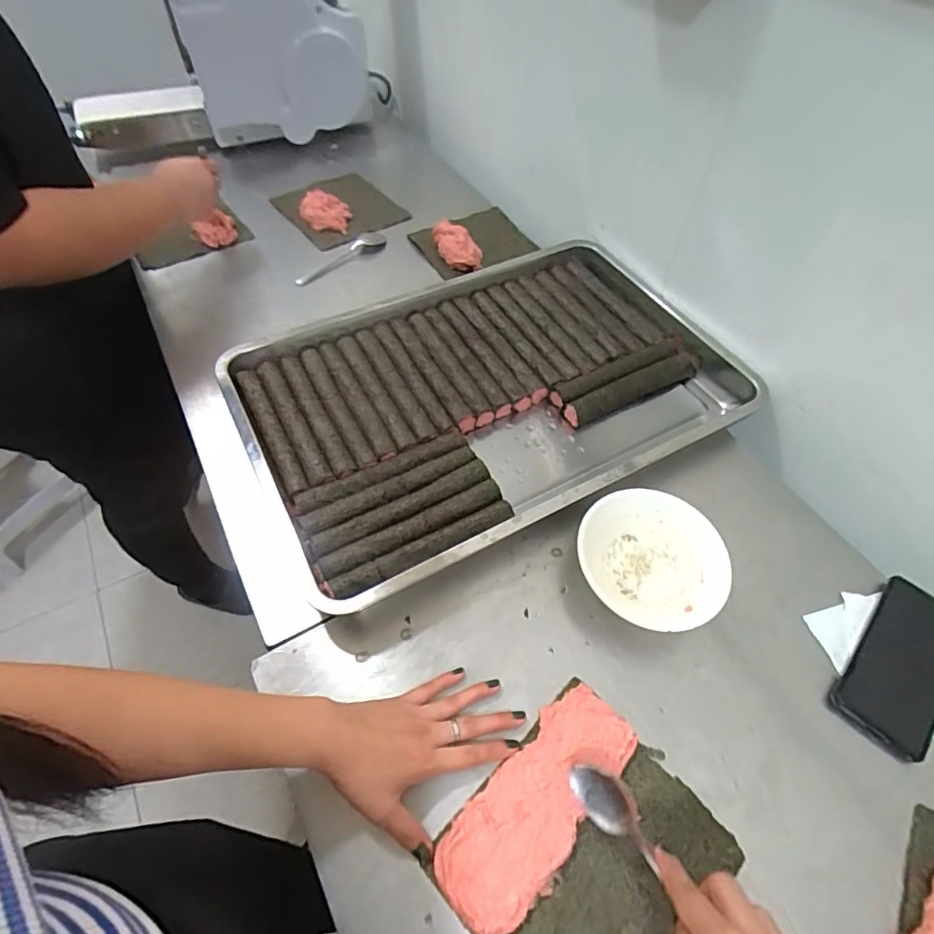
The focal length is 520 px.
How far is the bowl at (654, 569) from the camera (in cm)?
53.5
